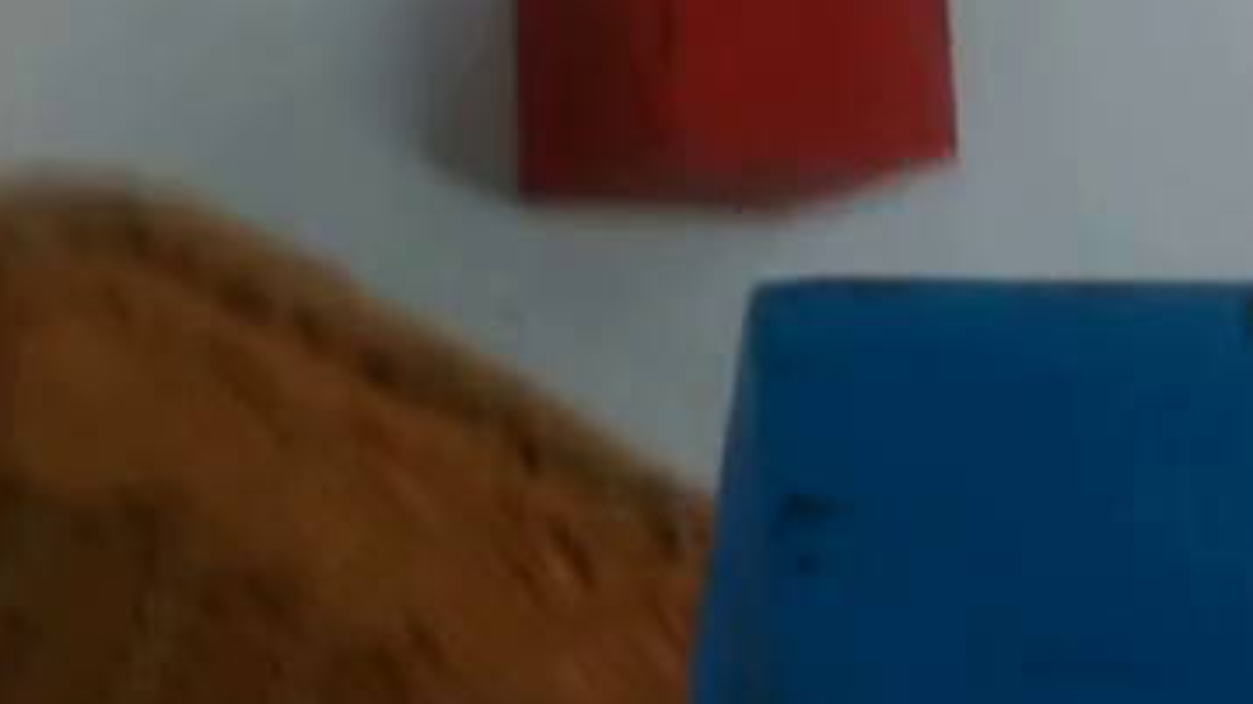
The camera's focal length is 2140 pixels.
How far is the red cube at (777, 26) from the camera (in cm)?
33.3
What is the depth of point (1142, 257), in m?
0.39
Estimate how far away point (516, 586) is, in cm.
28.1
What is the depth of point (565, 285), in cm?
34.8
